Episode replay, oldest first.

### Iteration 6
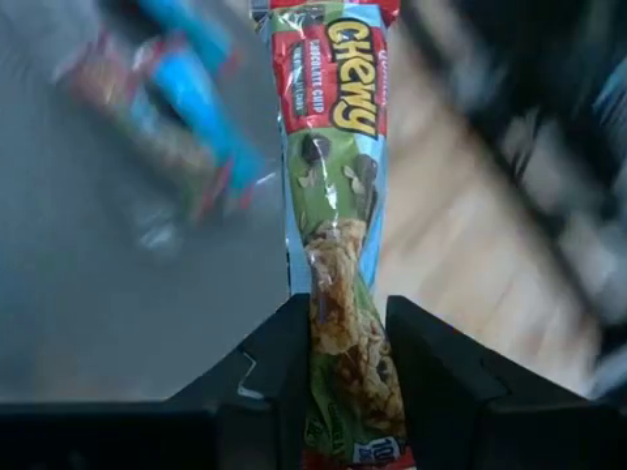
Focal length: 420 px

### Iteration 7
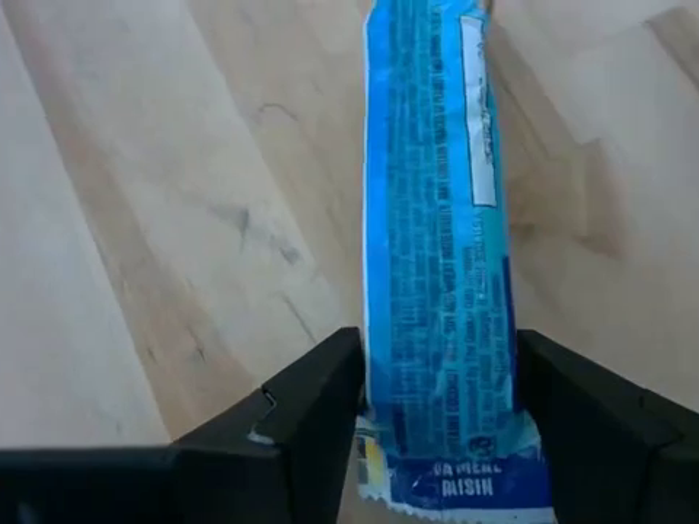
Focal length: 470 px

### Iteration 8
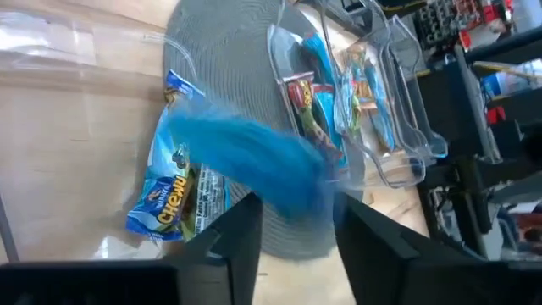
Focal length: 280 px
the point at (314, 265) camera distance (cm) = 29.1
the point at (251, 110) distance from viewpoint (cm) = 27.5
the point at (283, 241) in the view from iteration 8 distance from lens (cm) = 26.8
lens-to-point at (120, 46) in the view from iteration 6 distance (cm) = 30.5
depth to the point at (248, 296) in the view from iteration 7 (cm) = 11.6
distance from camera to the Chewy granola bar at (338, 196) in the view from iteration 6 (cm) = 10.0
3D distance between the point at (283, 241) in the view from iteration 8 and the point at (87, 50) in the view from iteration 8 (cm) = 22.4
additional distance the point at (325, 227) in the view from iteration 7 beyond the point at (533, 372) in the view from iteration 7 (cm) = 3.1
